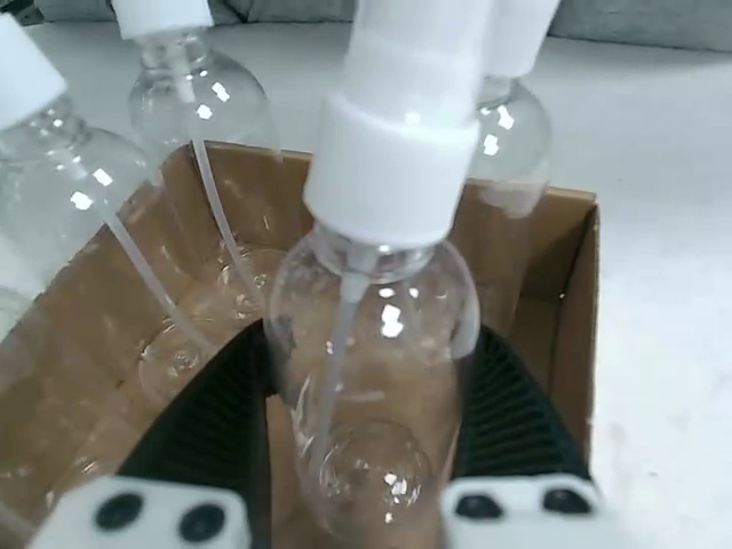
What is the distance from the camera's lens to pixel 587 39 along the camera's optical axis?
0.34 m

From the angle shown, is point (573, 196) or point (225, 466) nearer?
point (225, 466)

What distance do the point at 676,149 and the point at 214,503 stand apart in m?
0.29

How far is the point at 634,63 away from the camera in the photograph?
326 millimetres

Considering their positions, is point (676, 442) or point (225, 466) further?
point (676, 442)

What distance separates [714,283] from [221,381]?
20.4 cm

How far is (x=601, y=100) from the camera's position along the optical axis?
306 millimetres

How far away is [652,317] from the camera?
0.20 meters

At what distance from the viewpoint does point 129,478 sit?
0.261 ft

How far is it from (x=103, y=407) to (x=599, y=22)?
13.49 inches

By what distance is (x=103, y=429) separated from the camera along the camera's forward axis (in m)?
0.18

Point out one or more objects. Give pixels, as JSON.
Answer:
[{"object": "held bottle", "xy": [376, 296]}]

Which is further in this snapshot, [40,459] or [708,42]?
[708,42]

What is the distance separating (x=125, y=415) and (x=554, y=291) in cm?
16.5

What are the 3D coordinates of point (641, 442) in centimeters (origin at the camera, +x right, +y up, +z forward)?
(8.8, -5.6, 17.2)

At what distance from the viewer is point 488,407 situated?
0.10 m

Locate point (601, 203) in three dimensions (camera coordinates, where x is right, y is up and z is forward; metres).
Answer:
(0.109, 0.035, 0.251)

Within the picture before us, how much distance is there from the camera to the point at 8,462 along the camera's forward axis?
15.0cm
